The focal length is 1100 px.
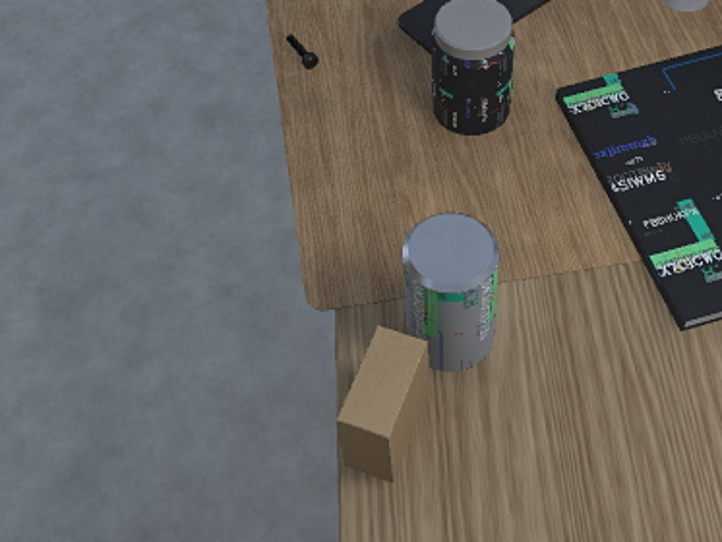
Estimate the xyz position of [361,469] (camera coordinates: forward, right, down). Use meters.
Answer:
(0.803, 0.000, 0.141)

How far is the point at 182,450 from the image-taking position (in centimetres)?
168.1

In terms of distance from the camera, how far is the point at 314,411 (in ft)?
5.584

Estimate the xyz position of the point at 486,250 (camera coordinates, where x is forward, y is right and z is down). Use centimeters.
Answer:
(75.6, 8.6, -1.4)

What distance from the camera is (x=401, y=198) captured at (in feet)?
3.065

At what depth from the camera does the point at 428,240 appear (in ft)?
2.506

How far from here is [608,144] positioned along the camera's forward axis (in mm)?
933

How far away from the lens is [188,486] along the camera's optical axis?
1649 mm

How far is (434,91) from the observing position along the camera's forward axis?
94.5 centimetres

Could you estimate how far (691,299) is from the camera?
848 millimetres

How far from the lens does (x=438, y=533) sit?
2.561 feet
